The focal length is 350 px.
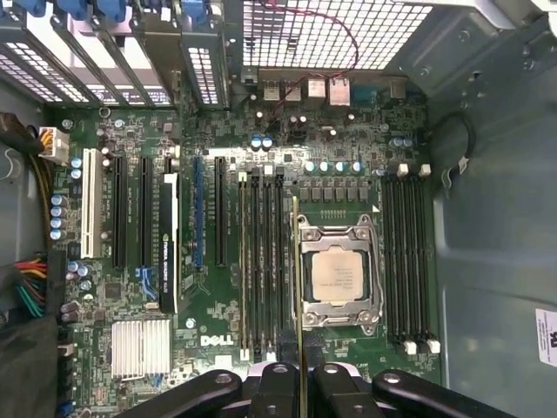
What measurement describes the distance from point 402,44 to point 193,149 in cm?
16.7

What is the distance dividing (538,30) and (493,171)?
92mm

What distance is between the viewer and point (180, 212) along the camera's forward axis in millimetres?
218

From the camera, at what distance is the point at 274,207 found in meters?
0.29

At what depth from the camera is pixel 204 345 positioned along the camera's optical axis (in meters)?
0.28

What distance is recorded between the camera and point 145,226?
28.0 centimetres

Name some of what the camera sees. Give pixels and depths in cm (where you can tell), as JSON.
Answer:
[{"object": "socket", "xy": [338, 275], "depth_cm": 28.7}, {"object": "ram", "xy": [299, 296]}]

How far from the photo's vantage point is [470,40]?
199mm

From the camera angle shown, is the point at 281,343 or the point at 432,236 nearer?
the point at 281,343

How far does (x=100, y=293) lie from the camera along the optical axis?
0.904ft

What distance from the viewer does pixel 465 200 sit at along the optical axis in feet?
0.89

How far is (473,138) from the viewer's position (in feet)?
0.83

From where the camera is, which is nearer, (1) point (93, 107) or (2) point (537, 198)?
(2) point (537, 198)

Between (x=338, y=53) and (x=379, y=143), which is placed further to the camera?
(x=379, y=143)

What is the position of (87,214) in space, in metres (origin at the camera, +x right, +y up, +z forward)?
(-0.148, 0.000, 0.267)

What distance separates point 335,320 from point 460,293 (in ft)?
0.34

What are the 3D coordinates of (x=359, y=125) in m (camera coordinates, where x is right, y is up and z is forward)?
(0.073, 0.079, 0.308)

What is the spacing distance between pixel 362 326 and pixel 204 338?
0.435ft
